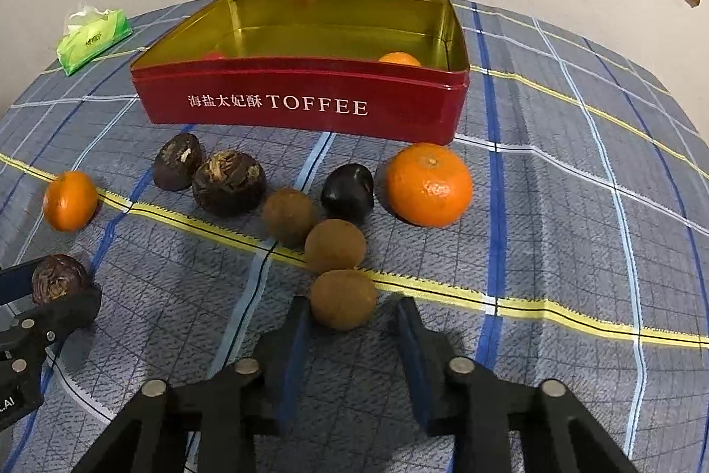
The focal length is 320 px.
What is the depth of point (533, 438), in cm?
5.5
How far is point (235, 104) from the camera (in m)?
0.180
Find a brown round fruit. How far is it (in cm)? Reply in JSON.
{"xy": [343, 299], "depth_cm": 11.2}
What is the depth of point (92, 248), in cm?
14.1
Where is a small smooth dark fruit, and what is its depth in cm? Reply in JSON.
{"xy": [348, 191], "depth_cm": 14.0}
